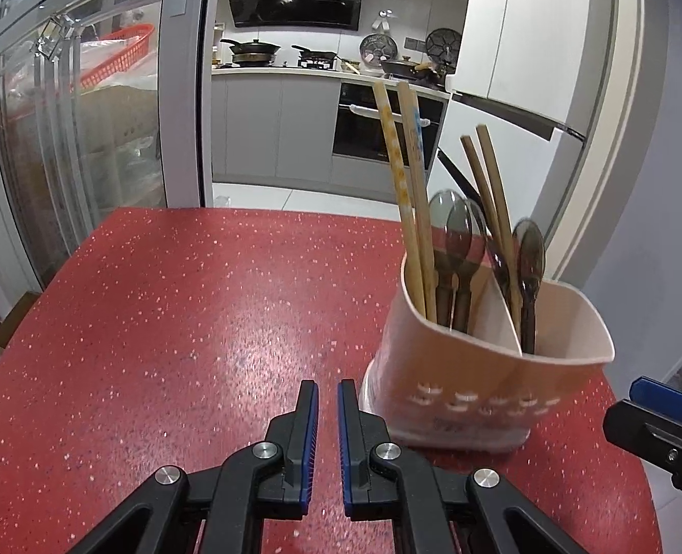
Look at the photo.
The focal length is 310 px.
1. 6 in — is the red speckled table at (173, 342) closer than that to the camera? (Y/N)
N
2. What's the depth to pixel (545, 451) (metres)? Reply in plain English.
Pixel (545, 451) has a depth from the camera of 0.21 m.
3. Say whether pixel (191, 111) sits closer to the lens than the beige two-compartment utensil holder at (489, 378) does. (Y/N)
N
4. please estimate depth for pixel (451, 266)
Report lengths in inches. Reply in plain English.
The z-distance from the camera to pixel (451, 266) is 8 in.
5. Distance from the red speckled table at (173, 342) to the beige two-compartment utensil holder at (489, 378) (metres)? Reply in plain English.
The vector from the beige two-compartment utensil holder at (489, 378) to the red speckled table at (173, 342) has a length of 0.26 m.
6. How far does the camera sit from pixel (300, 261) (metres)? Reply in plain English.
From the lens, pixel (300, 261) is about 0.39 m away.
